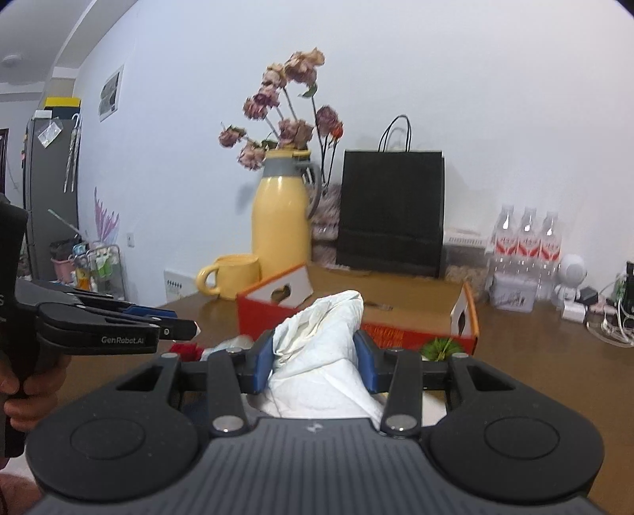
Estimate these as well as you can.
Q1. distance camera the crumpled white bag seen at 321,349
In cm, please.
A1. 11.0

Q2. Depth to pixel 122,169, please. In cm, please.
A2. 145.7

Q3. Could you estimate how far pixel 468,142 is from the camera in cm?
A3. 63.4

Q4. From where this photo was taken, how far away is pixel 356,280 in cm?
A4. 57.7

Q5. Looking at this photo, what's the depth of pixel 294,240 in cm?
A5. 64.4

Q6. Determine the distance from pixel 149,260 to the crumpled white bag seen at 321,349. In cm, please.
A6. 159.7

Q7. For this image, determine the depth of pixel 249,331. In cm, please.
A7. 42.1

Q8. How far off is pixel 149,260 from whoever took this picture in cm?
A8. 142.4

